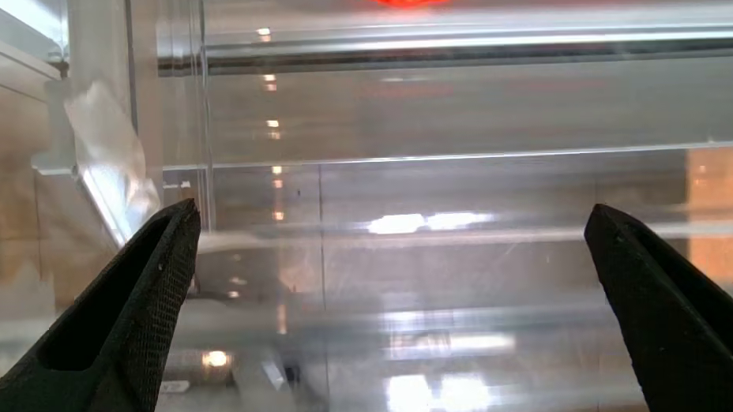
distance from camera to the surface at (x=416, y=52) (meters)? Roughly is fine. 0.32
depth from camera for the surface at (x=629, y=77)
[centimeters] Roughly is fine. 32
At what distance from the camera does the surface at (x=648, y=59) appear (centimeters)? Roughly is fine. 32
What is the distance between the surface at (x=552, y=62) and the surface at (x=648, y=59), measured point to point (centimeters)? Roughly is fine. 6
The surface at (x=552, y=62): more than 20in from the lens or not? no
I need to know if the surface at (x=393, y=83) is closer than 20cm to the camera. no
